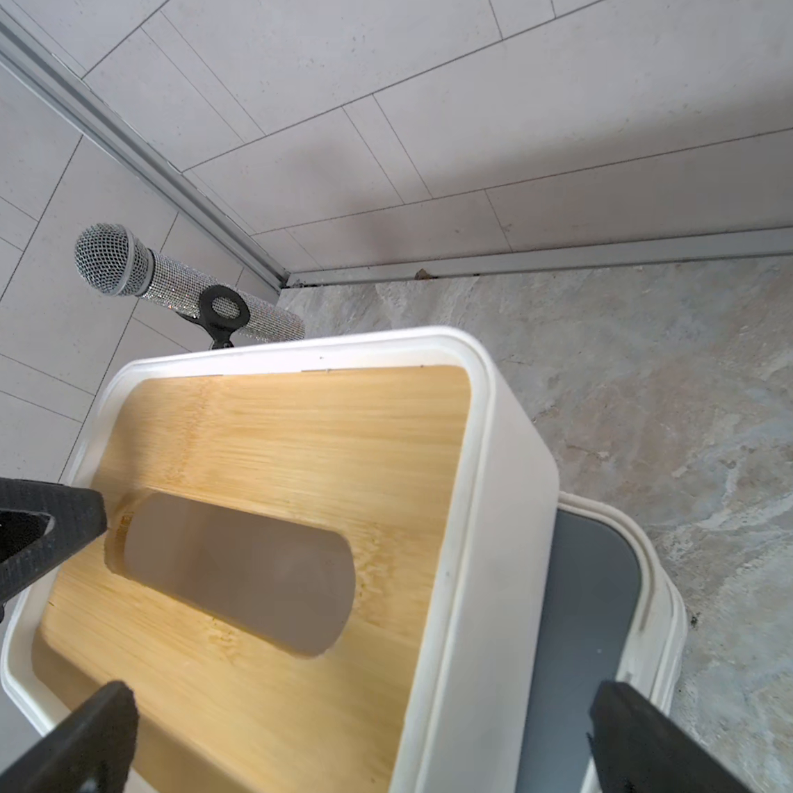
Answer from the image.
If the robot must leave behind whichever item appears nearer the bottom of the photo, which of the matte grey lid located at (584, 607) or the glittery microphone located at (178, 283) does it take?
the glittery microphone

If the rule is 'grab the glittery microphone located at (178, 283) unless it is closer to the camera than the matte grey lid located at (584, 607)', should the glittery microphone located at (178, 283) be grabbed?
yes

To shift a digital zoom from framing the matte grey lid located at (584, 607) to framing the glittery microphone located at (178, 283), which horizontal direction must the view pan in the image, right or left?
left

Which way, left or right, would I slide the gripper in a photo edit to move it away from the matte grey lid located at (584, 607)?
left

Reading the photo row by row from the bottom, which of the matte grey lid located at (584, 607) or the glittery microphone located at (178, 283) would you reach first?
the matte grey lid

